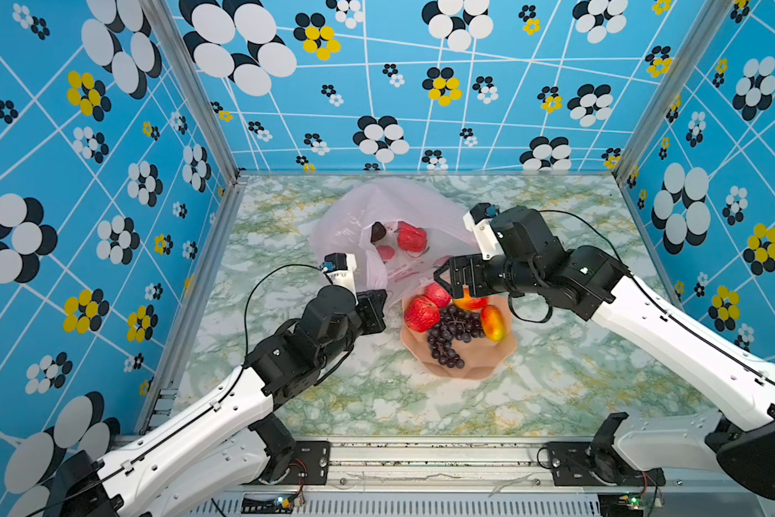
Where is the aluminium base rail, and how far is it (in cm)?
(432, 482), 73.9 cm
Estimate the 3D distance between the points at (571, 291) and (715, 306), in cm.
64.2
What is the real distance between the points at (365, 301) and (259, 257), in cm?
48.8
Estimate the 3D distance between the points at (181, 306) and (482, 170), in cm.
92.0
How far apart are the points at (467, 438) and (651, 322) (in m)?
0.480
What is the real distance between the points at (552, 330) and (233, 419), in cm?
69.1
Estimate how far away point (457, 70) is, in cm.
101.4
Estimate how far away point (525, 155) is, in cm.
122.8
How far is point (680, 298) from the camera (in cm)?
101.1
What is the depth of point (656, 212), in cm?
111.0
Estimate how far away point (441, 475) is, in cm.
74.2
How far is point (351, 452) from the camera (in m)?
0.775
